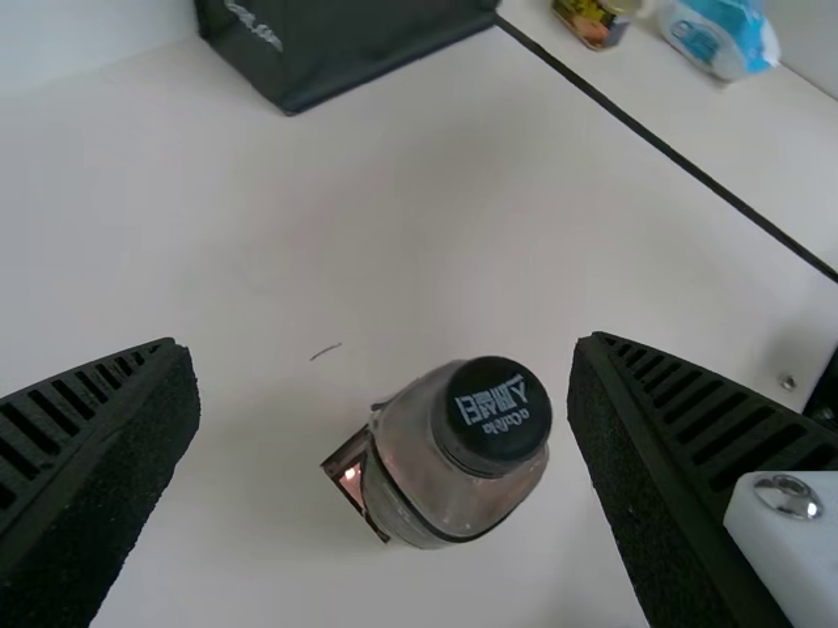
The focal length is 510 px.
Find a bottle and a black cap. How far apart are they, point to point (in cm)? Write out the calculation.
Bottle: at (458, 454), depth ~ 16.7 cm
Black cap: at (492, 425), depth ~ 16.6 cm
Offset in the image plane ~ 1.5 cm
Depth offset = 16.7 - 16.6 = 0.1 cm
Straight-line distance = sqrt(offset in the image plane**2 + depth offset**2) = sqrt(1.5**2 + 0.1**2) = 1.5 cm
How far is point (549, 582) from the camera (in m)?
0.30
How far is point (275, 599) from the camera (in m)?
0.27
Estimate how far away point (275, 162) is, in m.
0.41
